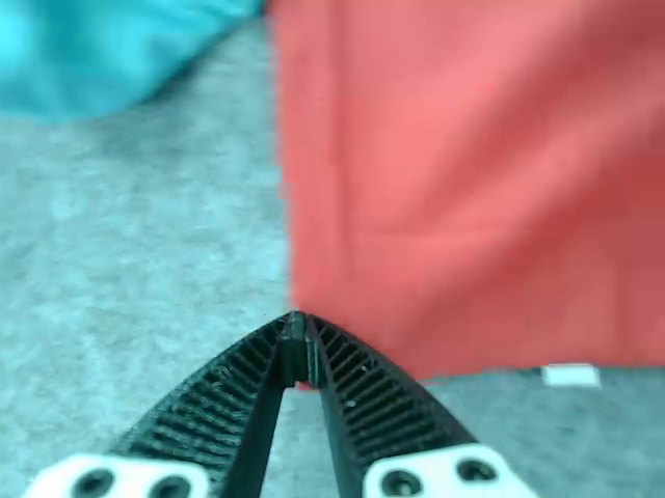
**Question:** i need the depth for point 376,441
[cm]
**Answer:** 8.2 cm or so.

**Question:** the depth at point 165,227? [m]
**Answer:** I'd say 0.145 m.

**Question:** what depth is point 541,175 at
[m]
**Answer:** Its depth is about 0.128 m.

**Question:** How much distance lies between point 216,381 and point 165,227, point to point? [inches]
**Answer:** Straight line: 2.5 in.

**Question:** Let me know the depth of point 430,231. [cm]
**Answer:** Its depth is about 13.2 cm.

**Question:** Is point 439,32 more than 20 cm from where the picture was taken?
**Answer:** No.

